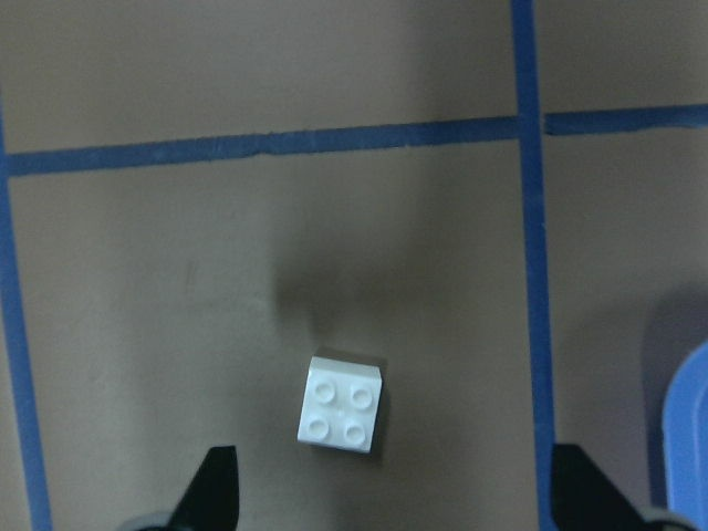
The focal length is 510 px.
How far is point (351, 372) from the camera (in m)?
0.224
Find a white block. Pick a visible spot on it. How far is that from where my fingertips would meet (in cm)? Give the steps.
Where the fingertips would meet: at (396, 451), depth ≈ 16.0 cm
White block: at (343, 389), depth ≈ 21.9 cm
Forward = object depth − fingertip depth = 21.9 − 16.0 = 5.9 cm
Right of the fingertips ≈ -1.8 cm
Down from the fingertips ≈ -0.5 cm
Total distance = √(forward² + right² + down²) = √(5.9² + (-1.8)² + (-0.5)²) = 6.2 cm
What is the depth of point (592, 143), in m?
0.230
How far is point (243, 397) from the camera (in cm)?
23.8
